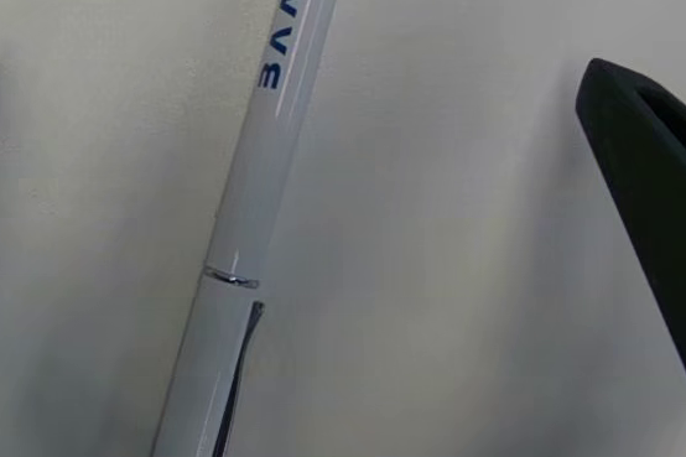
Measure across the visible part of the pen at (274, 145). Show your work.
Real size ≈ 1.0 cm
Endpoints: (239, 136), (297, 151)
Size in the image = √((297 - 239)² + (151 - 136)²) = 60 px
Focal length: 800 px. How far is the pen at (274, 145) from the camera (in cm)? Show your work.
Depth = focal length × real size / size in the image = 800 × 1.0 / 60 = 13.3 cm
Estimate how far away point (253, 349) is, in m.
0.13
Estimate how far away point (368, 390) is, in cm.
13.4
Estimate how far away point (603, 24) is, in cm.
14.0
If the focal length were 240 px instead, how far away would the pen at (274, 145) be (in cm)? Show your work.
Depth = focal length × real size / size in the image = 240 × 1.0 / 60 = 4.0 cm
